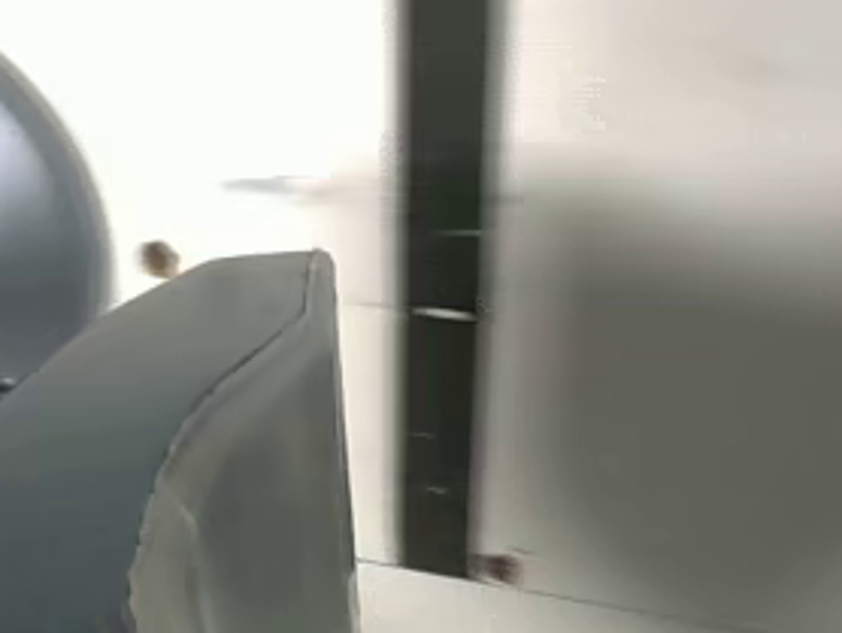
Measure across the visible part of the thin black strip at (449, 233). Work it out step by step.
Real span: about 1.7 cm
Opposite edges: (401, 233), (486, 233)
Span in pixels = 486 - 401 = 85 px
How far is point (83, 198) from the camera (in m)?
0.247
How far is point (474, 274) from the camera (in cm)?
23.6
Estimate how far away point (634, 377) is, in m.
0.237
